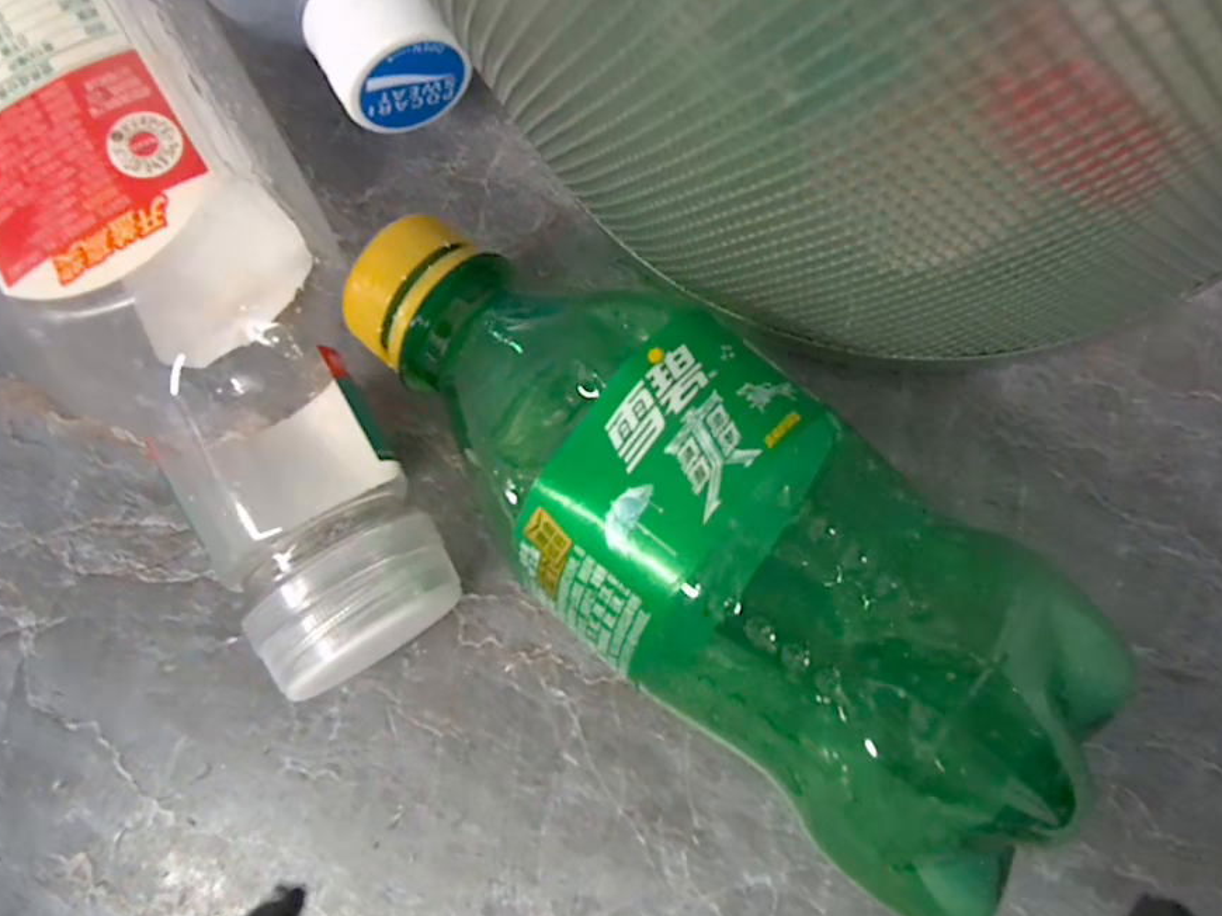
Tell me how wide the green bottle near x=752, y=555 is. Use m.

The green bottle near x=752, y=555: about 0.056 m.

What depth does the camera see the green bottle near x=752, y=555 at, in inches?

Looks like 6.1 in.

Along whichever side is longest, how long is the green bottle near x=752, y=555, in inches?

Roughly 6.3 in at its longest.

